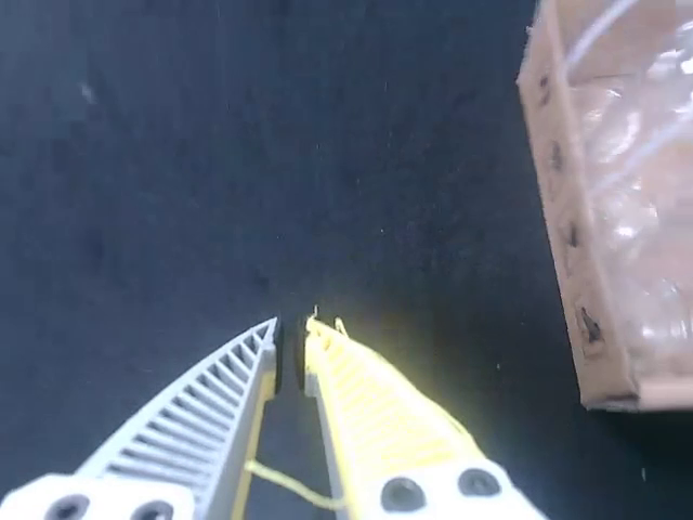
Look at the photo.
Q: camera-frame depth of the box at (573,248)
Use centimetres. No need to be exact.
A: Roughly 18 centimetres.
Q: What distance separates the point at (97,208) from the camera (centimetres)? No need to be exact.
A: Roughly 25 centimetres.
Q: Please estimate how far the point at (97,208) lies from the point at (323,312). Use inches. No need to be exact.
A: Roughly 5 inches.
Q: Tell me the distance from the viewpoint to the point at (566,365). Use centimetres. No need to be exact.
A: Roughly 19 centimetres.
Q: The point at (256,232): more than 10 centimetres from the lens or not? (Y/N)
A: Y.
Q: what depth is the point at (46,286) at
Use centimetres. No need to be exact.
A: Roughly 24 centimetres.
